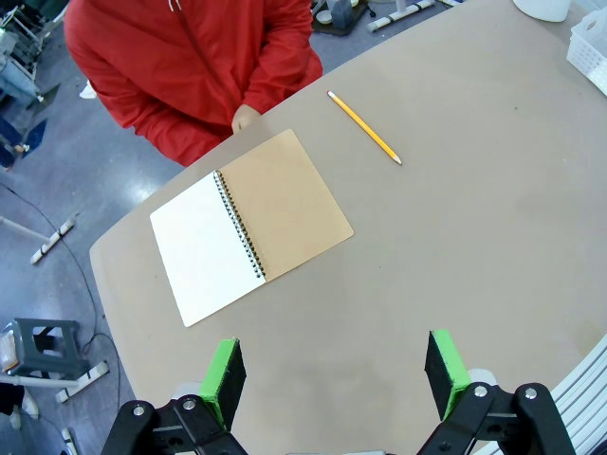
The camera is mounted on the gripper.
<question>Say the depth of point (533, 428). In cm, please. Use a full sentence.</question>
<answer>Looking through the camera, point (533, 428) is about 6.7 cm away.</answer>
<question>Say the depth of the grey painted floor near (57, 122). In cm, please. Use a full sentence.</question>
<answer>Looking through the camera, the grey painted floor near (57, 122) is about 237.7 cm away.</answer>
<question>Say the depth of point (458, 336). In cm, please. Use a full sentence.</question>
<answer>Looking through the camera, point (458, 336) is about 37.8 cm away.</answer>
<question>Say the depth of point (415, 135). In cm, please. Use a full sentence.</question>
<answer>Looking through the camera, point (415, 135) is about 47.7 cm away.</answer>
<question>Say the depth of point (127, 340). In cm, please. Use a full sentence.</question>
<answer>Looking through the camera, point (127, 340) is about 49.6 cm away.</answer>
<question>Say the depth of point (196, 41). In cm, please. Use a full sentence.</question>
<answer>Looking through the camera, point (196, 41) is about 49.0 cm away.</answer>
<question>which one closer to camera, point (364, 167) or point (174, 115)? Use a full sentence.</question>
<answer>Between point (364, 167) and point (174, 115), the one that comes first in depth is point (364, 167).</answer>
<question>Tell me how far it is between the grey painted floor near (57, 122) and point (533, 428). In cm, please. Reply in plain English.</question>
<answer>Straight-line distance, the grey painted floor near (57, 122) to point (533, 428): 336.9 cm.</answer>
